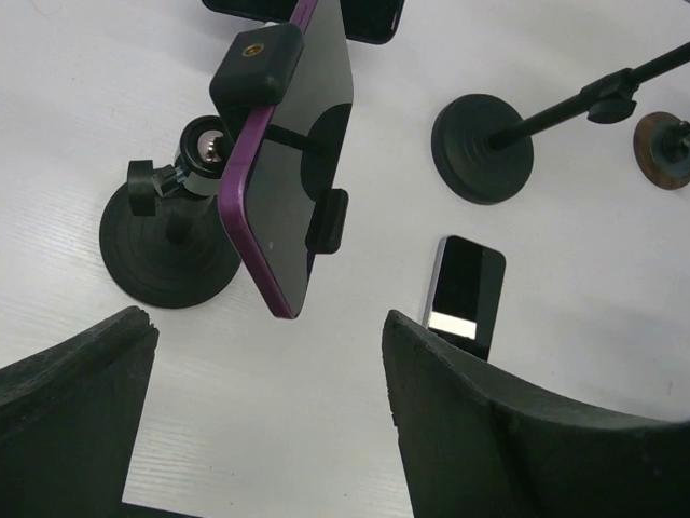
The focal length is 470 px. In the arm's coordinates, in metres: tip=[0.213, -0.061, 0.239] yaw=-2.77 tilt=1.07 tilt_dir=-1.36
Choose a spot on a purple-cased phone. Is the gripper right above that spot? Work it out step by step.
Purple-cased phone: at (231, 200)
Going straight down, the gripper lands at: (196, 329)
Gap right in the picture ≈ -0.015 m (as if seen from straight overhead; perspective puts the point's pixel right of the landing spot)
Gap up in the picture ≈ 0.030 m
Picture right, in the arm's axes = (cos(yaw), sin(yaw)) = (cos(-2.77), sin(-2.77)) = (-0.932, -0.363)
Picture up, in the arm's axes = (-sin(yaw), cos(yaw)) = (0.363, -0.932)
Move = gap right × picture right + gap up × picture up = -0.015 × (-0.932, -0.363) + 0.030 × (0.363, -0.932) = (0.025, -0.023) m
Goal = tip + move = (0.213, -0.061) + (0.025, -0.023) = (0.238, -0.084) m
Length of the move = √(0.025² + (-0.023)²) = 0.034 m
Lined up (within 0.02 m)? 0.034 ≥ 0.02, so no
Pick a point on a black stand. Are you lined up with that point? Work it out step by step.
Black stand: at (481, 132)
Going straight down, the gripper lands at: (196, 329)
Gap right in the picture ≈ 0.265 m
Gap up in the picture ≈ 0.192 m
Picture right, in the arm's axes = (cos(yaw), sin(yaw)) = (cos(-2.77), sin(-2.77)) = (-0.932, -0.363)
Picture up, in the arm's axes = (-sin(yaw), cos(yaw)) = (0.363, -0.932)
Move = gap right × picture right + gap up × picture up = 0.265 × (-0.932, -0.363) + 0.192 × (0.363, -0.932) = (-0.177, -0.275) m
Goal = tip + move = (0.213, -0.061) + (-0.177, -0.275) = (0.036, -0.336) m
Length of the move = √((-0.177)² + (-0.275)²) = 0.327 m
Lined up (within 0.02 m)? 0.327 ≥ 0.02, so no
